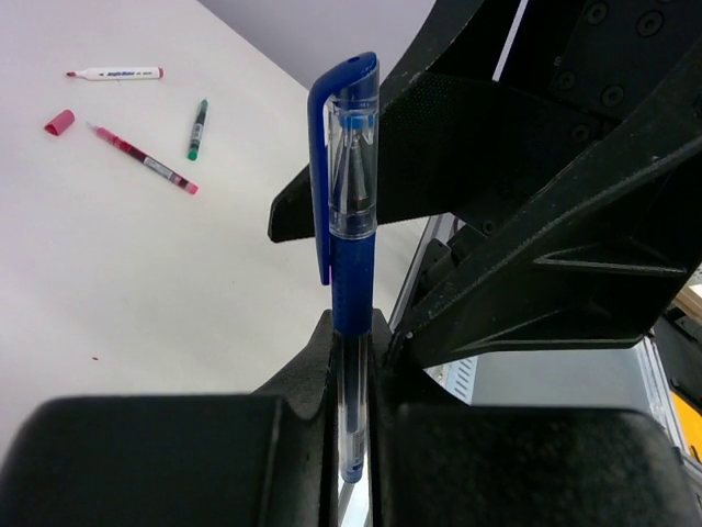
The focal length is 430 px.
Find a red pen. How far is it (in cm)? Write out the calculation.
Pixel: (103, 132)
Endpoints: (88, 123), (196, 192)
Apparent size = √((196 - 88)² + (192 - 123)²) = 128 px
Actual size ≈ 12.6 cm
Depth = focal length × actual size / apparent size = 430 × 12.6 / 128 = 42.3 cm
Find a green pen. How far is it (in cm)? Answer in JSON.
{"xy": [199, 126], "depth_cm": 51.5}
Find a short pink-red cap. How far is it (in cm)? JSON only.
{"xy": [64, 120], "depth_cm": 41.2}
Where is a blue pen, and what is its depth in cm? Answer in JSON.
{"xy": [344, 175], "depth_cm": 8.0}
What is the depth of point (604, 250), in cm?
10.1
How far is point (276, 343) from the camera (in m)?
0.409
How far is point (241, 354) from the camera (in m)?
0.383
